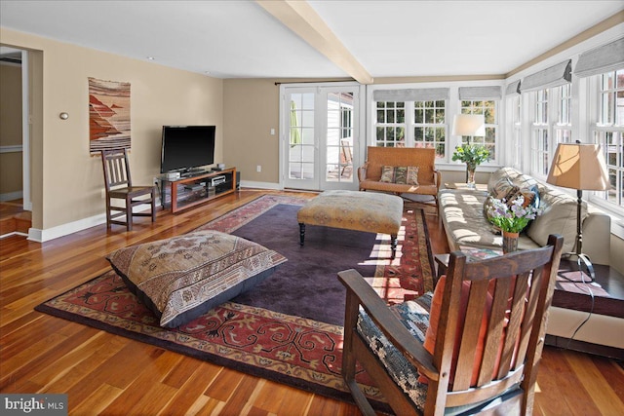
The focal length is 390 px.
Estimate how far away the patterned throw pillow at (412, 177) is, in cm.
619.9
